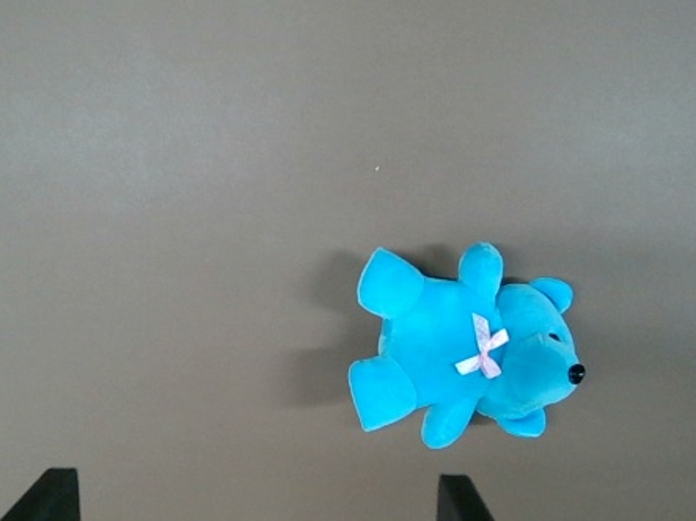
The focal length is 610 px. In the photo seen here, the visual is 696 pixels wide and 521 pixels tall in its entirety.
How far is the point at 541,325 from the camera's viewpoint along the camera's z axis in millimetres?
534

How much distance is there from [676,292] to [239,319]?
38.9cm

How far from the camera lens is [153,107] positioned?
1.708 ft

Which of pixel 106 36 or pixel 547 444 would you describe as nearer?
pixel 106 36

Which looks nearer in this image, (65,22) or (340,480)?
(65,22)

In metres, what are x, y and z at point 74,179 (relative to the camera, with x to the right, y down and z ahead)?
(-0.243, -0.072, 0.525)

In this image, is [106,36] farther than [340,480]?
No

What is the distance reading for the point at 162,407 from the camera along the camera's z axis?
55.7 centimetres

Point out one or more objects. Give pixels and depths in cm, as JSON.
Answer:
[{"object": "blue teddy bear", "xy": [456, 350], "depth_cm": 51.9}]

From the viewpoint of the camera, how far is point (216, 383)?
0.557m

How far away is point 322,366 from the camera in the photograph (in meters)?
0.559

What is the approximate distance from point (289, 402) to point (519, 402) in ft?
0.664

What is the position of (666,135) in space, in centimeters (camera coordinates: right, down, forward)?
(26.9, -10.6, 54.3)

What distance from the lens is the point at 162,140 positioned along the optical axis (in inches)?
20.65

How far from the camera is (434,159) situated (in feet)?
1.761

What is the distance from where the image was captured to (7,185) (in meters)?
0.523

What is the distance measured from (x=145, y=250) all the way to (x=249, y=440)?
7.96 inches

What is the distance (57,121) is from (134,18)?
0.112 meters
